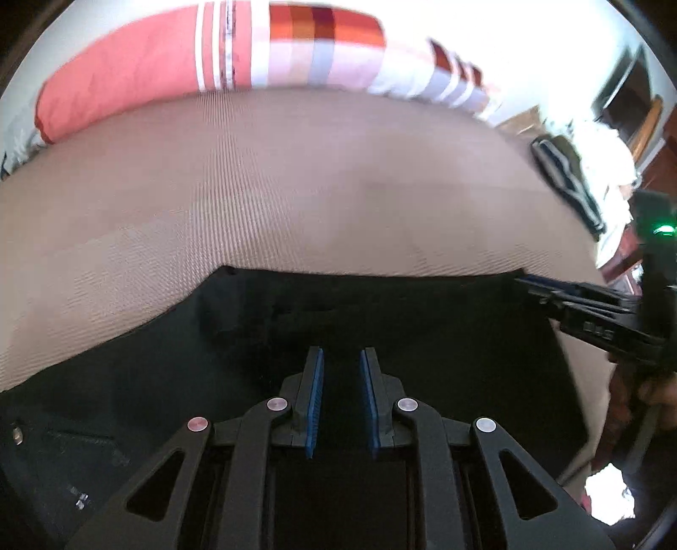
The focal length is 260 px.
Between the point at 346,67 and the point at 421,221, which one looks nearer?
the point at 421,221

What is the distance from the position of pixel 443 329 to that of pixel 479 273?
3.25 inches

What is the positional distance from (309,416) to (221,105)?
0.354 metres

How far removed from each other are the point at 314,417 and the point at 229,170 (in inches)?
8.34

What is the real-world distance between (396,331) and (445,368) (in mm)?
47

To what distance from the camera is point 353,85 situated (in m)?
0.318

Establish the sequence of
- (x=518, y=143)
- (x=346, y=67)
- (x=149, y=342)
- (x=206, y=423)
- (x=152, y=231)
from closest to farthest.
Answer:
(x=206, y=423) → (x=149, y=342) → (x=152, y=231) → (x=346, y=67) → (x=518, y=143)

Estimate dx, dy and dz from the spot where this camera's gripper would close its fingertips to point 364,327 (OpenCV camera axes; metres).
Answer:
(0.016, -0.008, 0.036)

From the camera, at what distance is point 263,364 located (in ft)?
0.462

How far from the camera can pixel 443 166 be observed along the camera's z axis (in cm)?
29.2

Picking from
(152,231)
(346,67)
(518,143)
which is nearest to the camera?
(152,231)

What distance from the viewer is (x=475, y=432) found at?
0.061 meters

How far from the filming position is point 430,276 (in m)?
0.203

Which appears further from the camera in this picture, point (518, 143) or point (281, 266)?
point (518, 143)

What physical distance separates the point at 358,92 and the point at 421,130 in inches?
4.90

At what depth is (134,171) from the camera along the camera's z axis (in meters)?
0.177

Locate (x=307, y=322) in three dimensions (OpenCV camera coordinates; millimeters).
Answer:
(-20, 23, 159)

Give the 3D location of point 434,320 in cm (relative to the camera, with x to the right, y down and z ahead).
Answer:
(7.0, 2.6, 18.1)

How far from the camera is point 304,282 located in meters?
0.170

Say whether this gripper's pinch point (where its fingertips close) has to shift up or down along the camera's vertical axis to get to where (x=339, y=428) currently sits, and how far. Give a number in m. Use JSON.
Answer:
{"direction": "down", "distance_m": 0.049}

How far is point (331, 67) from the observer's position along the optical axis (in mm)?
269

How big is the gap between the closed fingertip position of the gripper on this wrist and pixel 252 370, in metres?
0.051

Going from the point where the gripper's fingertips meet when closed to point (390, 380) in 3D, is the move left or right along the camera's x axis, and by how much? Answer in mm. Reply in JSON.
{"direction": "right", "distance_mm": 20}

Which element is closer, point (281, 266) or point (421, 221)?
point (281, 266)

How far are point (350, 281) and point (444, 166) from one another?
229mm

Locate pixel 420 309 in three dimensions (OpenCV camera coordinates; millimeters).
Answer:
(59, 17, 182)

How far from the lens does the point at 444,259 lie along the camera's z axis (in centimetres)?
21.6
